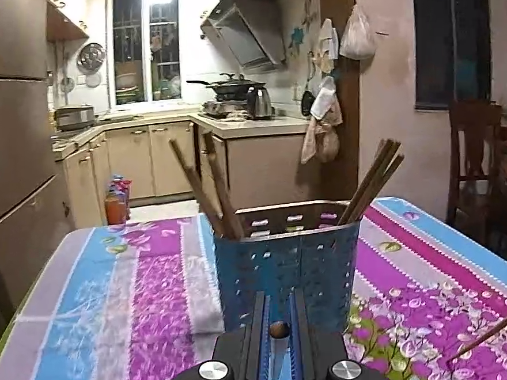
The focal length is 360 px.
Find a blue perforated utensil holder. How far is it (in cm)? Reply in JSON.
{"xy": [295, 246], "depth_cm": 32.2}
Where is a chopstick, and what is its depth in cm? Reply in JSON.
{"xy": [203, 198], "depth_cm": 28.9}
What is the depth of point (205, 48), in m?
3.21
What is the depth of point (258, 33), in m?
2.15
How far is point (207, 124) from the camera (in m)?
2.10
